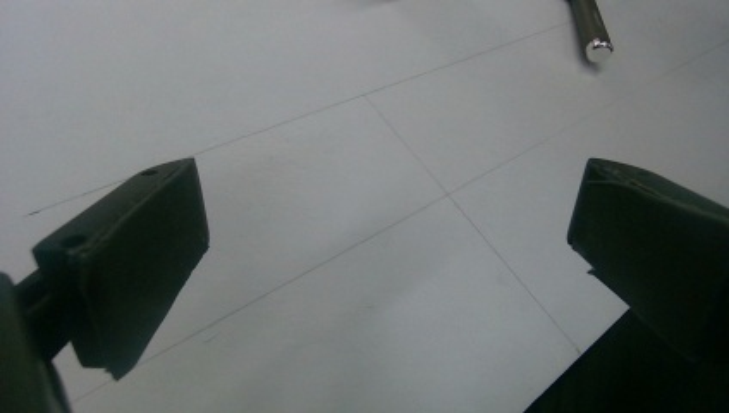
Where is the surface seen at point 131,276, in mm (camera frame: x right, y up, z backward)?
(-39, -12, -63)

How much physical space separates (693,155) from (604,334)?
18.4 cm

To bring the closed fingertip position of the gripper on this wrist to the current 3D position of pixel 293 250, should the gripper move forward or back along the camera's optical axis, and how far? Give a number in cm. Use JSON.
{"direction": "forward", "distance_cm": 8.4}

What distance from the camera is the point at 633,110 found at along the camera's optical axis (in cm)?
29.7

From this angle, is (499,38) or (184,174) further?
(499,38)

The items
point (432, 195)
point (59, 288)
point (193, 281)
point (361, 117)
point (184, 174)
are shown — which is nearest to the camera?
point (59, 288)

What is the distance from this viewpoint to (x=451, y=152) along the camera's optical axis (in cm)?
24.4

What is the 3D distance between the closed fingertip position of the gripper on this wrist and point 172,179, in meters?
0.055

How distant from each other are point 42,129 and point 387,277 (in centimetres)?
20.5

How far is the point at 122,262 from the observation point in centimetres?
6.0

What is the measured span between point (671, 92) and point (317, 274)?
0.344m

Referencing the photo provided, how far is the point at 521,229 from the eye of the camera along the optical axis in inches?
8.72

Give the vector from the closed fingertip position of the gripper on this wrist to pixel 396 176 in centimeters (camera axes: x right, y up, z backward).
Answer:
(1.5, 1.4, -11.9)

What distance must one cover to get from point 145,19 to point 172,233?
0.261m

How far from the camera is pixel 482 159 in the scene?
9.66 inches

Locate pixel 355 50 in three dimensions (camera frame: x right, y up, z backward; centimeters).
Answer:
(-0.7, 11.8, -28.2)

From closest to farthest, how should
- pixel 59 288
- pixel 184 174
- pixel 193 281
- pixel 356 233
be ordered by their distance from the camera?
1. pixel 59 288
2. pixel 184 174
3. pixel 193 281
4. pixel 356 233

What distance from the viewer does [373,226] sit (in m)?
0.207

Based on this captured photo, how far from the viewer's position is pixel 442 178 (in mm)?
232

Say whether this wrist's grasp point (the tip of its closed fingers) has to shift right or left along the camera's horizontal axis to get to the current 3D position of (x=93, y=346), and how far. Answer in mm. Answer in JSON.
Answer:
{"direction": "left", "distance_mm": 46}

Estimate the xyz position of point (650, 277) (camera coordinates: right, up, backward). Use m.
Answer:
(0.050, -0.013, -0.065)

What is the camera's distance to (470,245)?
0.690ft

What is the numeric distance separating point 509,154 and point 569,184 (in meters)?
0.044

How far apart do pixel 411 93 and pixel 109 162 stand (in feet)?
0.633

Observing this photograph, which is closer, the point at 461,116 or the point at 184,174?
the point at 184,174

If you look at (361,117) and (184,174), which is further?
(361,117)

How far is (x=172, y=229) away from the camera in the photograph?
7.4cm
